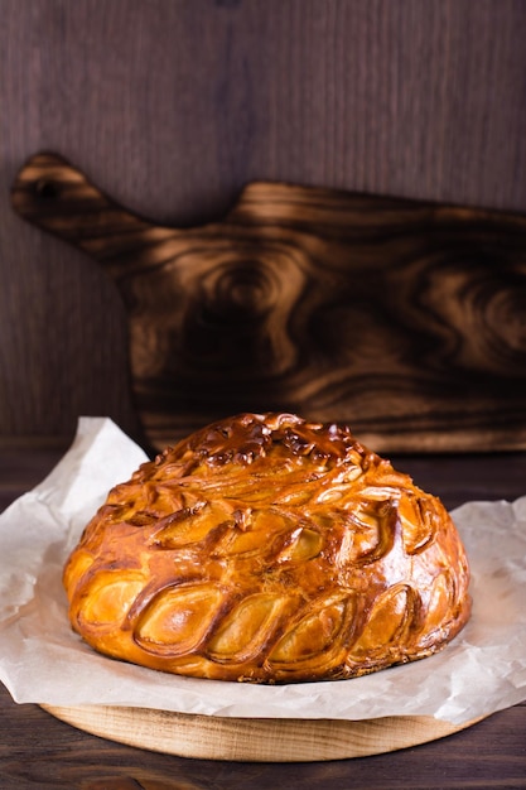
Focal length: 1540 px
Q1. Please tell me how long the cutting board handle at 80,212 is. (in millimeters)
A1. Somewhere around 110mm.

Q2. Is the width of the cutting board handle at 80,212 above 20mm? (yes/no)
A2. Yes.

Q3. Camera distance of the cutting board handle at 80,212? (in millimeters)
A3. It's roughly 1142mm from the lens.

